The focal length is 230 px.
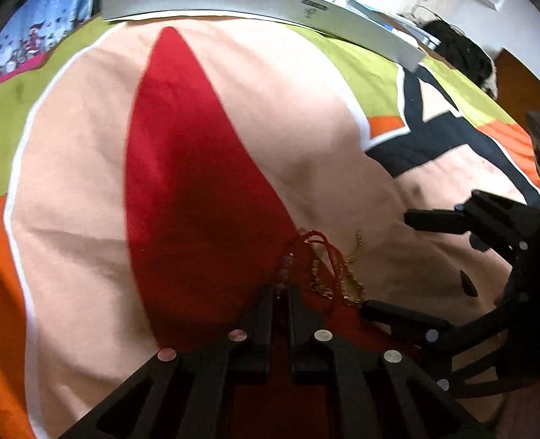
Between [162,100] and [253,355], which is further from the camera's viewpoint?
[162,100]

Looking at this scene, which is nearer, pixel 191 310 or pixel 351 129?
pixel 191 310

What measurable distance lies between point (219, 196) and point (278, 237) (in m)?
0.041

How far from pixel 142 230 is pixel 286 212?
3.30 inches

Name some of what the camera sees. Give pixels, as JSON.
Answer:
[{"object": "red beaded string", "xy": [331, 249]}, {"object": "gold chain", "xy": [349, 278]}]

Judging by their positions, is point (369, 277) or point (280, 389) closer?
point (280, 389)

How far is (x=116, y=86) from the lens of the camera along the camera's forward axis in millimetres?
99

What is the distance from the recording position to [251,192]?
0.439 feet

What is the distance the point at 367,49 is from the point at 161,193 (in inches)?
9.61

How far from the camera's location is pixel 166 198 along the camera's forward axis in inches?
4.38

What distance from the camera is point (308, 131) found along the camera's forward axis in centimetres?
15.8

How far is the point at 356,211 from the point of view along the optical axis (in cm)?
15.4

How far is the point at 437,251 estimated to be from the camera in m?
0.133

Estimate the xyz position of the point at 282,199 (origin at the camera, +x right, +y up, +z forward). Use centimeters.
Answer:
(0.8, 1.2, 14.1)

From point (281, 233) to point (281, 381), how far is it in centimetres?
8.1

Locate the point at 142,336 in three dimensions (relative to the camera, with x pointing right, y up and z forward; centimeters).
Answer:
(-5.8, -5.1, 8.1)

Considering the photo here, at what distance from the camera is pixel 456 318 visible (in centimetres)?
10.4

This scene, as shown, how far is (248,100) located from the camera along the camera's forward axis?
142 mm
